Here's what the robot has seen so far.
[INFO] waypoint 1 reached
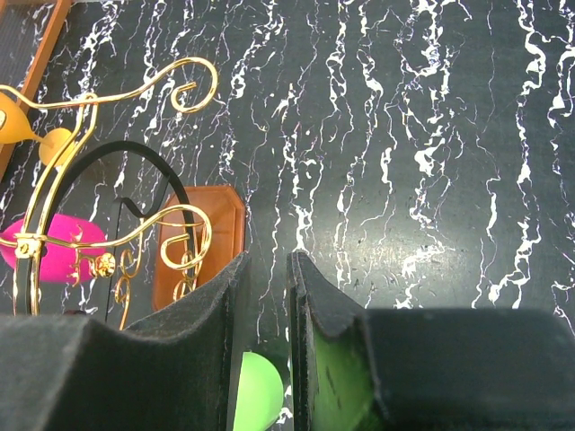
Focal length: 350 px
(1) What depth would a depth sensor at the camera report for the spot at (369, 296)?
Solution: Around 0.469 m.
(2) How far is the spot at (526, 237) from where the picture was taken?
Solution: Around 0.444 m.
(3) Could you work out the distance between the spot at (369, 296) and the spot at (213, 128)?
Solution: Around 0.353 m.
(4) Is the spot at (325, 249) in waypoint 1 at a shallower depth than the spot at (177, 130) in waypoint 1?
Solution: Yep.
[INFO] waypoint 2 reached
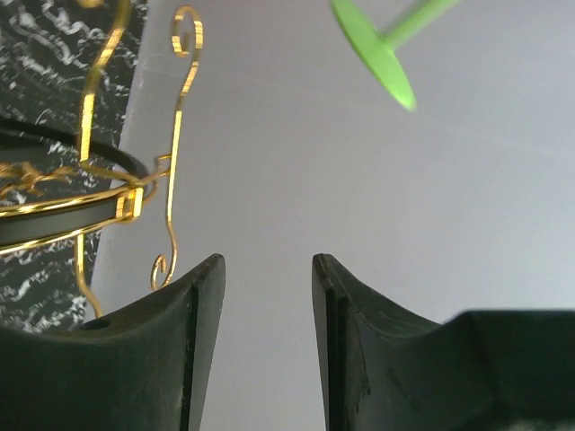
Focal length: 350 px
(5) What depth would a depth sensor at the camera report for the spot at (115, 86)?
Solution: Around 0.625 m.
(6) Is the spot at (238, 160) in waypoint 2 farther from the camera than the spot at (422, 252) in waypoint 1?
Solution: Yep.
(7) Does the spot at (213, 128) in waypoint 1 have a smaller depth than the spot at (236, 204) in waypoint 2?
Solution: Yep.
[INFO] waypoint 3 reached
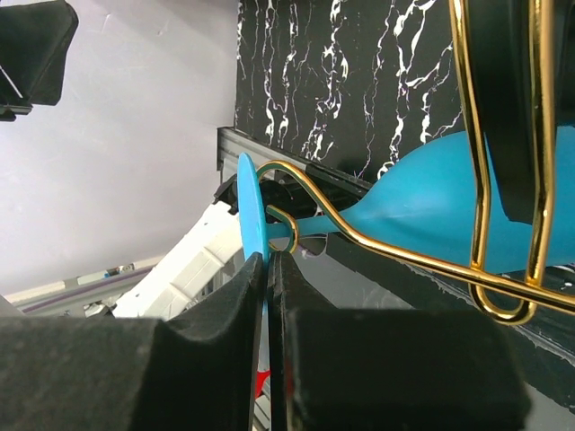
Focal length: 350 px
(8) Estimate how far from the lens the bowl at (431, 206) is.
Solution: Around 0.161 m.
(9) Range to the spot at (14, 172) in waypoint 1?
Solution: Around 0.640 m.
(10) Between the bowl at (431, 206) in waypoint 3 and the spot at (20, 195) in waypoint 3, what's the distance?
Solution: Around 0.660 m.
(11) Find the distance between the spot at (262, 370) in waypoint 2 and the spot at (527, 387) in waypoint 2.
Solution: Around 0.757 m.
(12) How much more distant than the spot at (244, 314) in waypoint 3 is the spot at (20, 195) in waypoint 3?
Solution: Around 0.487 m.
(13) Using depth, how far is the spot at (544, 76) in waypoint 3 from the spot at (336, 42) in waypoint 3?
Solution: Around 0.438 m.
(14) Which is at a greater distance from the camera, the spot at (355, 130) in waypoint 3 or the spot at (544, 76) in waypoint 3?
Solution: The spot at (355, 130) in waypoint 3.
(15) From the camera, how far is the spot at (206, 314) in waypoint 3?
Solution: Around 0.084 m.
